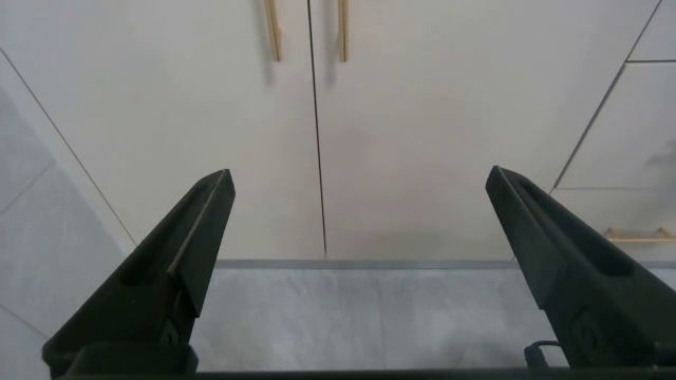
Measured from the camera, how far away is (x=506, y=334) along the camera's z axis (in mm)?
698

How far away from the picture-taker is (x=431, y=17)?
382 millimetres

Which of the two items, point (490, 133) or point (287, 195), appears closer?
point (490, 133)

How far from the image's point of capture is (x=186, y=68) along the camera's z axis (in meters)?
0.428

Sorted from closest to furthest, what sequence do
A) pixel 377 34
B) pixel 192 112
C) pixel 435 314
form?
pixel 377 34
pixel 192 112
pixel 435 314

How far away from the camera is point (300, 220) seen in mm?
623

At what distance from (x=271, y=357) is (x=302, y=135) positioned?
0.447 metres

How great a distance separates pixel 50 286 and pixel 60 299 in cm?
3.2

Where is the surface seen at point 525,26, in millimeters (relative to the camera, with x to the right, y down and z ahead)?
(218, -190, 389)

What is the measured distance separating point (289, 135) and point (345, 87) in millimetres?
108

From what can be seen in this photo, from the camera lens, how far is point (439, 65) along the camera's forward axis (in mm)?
421

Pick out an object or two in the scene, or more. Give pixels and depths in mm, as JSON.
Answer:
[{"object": "double cabinet doors", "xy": [316, 126], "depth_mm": 484}]

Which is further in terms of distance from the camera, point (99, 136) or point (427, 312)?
point (427, 312)

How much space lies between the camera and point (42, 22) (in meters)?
0.396

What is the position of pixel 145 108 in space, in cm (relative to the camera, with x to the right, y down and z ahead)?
(-25.9, -11.6, 46.9)

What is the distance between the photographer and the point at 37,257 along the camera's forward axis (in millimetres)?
517

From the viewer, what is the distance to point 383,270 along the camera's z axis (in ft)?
2.660

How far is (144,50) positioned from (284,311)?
54.9 centimetres
